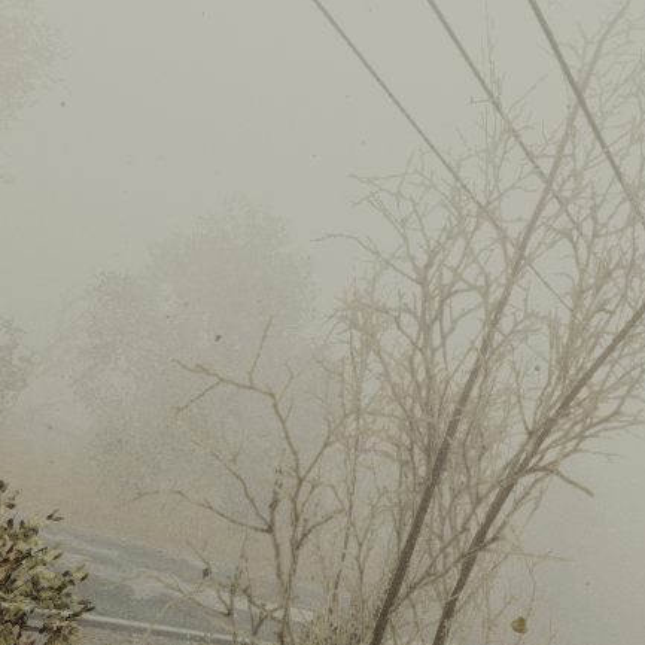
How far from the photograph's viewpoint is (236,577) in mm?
7417

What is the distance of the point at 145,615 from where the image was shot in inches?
504

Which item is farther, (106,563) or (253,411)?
(253,411)

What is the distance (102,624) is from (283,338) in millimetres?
23166

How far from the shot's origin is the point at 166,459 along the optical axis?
2579 cm

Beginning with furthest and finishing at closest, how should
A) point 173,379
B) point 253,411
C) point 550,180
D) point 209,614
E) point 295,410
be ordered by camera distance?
point 253,411 → point 295,410 → point 173,379 → point 209,614 → point 550,180

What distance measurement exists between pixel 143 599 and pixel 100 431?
13.8m

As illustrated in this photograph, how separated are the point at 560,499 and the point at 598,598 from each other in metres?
19.4

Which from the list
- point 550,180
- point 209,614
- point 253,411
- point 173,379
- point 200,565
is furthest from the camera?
point 253,411

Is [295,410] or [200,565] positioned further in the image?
[295,410]

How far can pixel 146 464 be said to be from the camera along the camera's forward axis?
25309 millimetres

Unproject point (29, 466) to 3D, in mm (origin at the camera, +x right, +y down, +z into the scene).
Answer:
(-13869, 6846, 24160)

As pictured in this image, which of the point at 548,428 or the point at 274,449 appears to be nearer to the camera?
the point at 548,428

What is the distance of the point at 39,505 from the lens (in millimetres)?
19601

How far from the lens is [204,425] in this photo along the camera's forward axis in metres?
25.9

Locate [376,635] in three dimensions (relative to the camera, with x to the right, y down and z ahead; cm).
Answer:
(77, 428, 664)

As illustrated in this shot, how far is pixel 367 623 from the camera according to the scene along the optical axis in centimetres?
857

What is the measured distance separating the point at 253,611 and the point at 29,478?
42.2 feet
